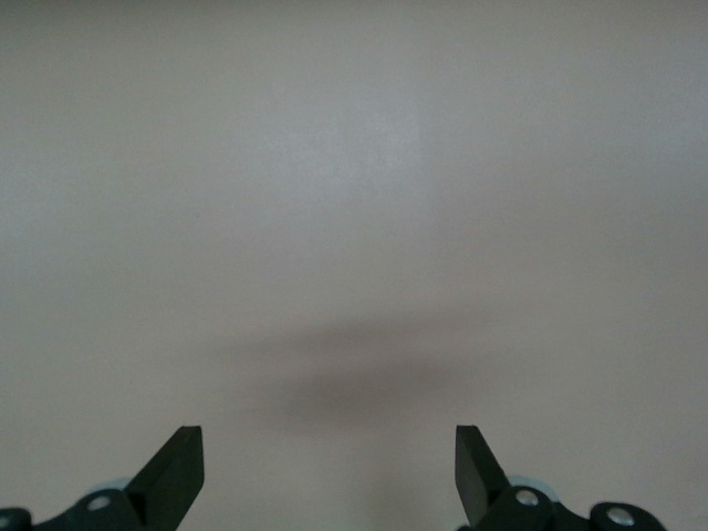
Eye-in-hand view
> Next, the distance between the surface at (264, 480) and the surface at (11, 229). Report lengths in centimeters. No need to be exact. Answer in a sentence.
That's roughly 50 centimetres.
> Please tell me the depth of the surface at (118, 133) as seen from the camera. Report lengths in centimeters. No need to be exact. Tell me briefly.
57 centimetres or so.
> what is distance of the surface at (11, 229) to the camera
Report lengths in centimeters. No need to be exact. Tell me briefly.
Roughly 58 centimetres from the viewpoint.
